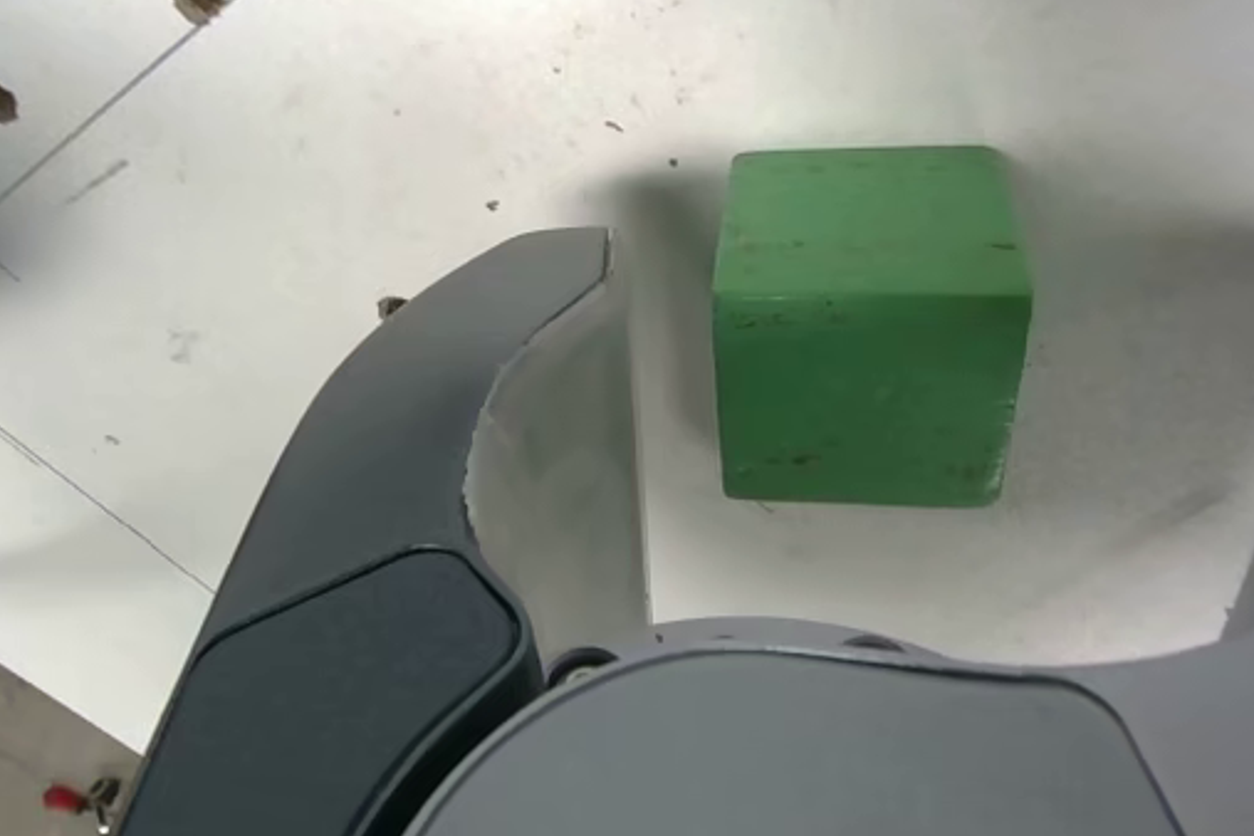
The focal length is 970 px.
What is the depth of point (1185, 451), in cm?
17.8
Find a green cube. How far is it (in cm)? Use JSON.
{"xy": [869, 275], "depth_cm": 12.1}
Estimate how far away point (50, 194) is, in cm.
18.5
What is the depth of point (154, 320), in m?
0.20
